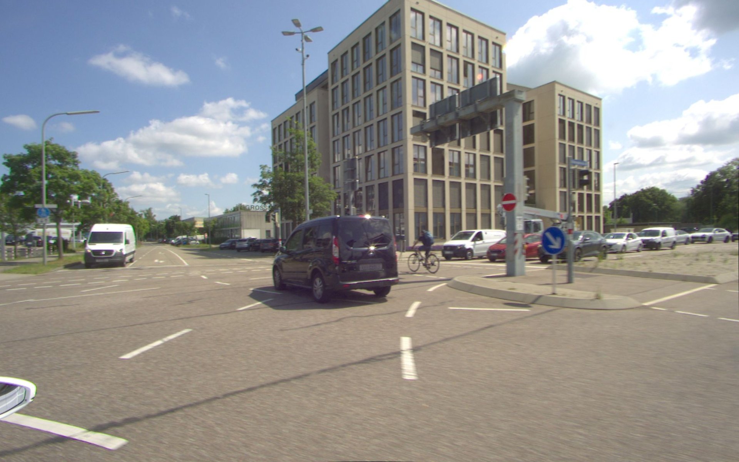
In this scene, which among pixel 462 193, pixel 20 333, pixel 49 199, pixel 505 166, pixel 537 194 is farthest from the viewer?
pixel 537 194

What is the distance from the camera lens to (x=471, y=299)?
8906 millimetres

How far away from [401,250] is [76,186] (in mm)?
25553

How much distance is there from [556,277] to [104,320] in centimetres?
1266

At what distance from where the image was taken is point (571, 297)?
27.0ft

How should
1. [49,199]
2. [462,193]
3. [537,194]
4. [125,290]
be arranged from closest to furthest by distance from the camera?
[125,290] < [49,199] < [462,193] < [537,194]

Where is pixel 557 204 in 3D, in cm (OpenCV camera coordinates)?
(2790, -481, 5638)

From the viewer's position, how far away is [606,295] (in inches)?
368

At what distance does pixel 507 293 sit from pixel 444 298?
1438 millimetres

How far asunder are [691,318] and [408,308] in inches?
203

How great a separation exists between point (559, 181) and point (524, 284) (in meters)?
52.2

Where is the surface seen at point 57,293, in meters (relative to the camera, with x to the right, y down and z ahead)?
(-9.20, 1.57, 11.13)

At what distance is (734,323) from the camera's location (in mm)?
6529

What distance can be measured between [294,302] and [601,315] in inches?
249

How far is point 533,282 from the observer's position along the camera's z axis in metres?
11.7

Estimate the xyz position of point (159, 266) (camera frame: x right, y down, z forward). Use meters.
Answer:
(-12.29, 1.61, 22.04)

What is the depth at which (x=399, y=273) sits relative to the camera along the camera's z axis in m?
7.91

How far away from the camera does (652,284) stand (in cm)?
1103

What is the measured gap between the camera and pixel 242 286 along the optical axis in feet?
38.8

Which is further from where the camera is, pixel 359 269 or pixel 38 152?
pixel 38 152

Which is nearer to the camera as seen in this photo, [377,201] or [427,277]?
[427,277]

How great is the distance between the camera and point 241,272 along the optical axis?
56.6 ft

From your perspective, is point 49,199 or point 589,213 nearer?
point 49,199
